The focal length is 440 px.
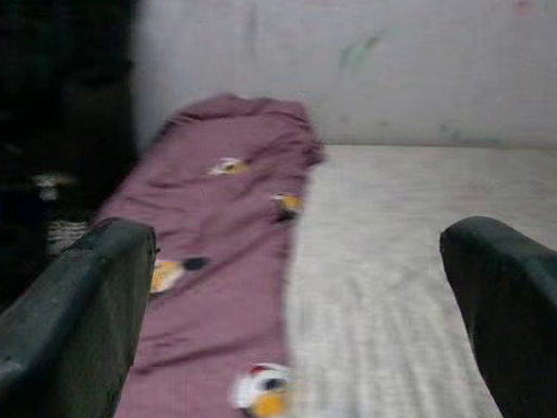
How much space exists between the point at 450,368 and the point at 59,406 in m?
0.620

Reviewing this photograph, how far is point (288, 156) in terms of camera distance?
1.143 metres

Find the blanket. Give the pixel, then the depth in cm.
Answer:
[216, 276], 73.9 cm

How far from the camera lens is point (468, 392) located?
56.1cm

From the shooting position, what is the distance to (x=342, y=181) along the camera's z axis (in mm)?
1120

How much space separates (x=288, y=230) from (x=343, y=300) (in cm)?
21.0

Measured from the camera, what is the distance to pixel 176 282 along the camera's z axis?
2.402 ft

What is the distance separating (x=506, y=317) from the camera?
7.9 cm

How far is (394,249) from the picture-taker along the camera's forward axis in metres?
0.849

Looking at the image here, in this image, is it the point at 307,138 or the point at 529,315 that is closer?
the point at 529,315

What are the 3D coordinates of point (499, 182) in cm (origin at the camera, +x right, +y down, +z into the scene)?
(54.8, -6.5, 111.2)

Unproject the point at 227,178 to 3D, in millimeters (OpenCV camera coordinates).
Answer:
(-122, -72, 1056)

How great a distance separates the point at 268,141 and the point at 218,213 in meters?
0.363

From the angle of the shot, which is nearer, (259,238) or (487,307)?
(487,307)

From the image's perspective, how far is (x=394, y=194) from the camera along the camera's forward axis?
1.053 metres

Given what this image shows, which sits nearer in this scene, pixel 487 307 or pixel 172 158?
pixel 487 307

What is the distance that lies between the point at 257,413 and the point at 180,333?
0.168 meters

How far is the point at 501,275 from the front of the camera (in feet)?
0.262
